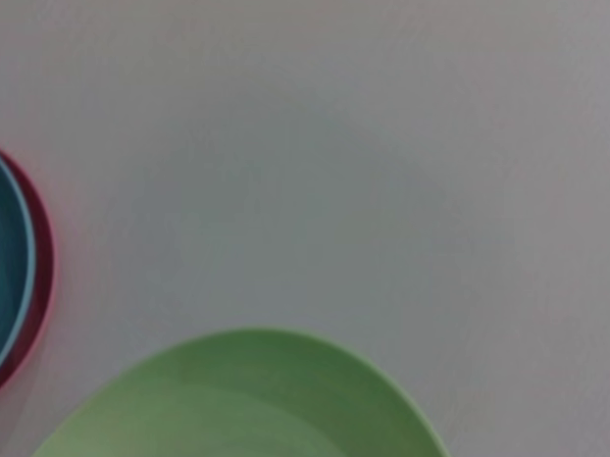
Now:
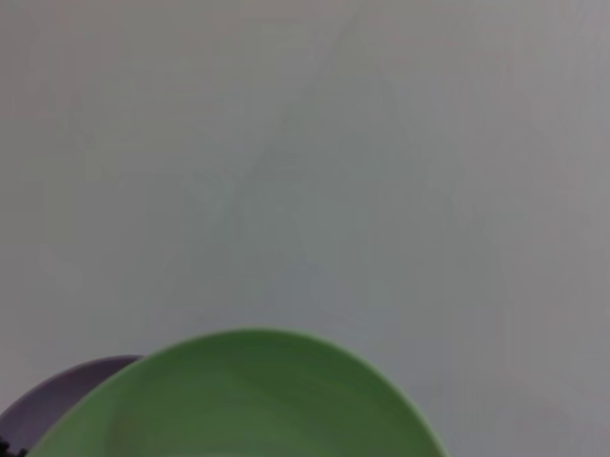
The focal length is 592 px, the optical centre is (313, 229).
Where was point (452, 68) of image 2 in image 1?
out of view
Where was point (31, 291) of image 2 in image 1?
out of view
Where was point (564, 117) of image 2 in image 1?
out of view
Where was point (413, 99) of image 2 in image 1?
out of view
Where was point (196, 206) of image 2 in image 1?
out of view
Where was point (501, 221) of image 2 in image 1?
out of view
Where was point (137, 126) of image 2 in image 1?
out of view
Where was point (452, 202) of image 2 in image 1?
out of view
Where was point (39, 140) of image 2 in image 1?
out of view
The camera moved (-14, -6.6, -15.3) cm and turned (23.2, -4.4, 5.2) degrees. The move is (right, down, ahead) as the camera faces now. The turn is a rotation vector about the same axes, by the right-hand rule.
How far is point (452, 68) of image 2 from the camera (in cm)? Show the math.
In image 1: out of view, so can't triangulate
Depth ≈ 68.2 cm
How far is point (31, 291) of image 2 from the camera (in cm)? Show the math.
In image 1: out of view, so can't triangulate
Depth ≈ 64.1 cm
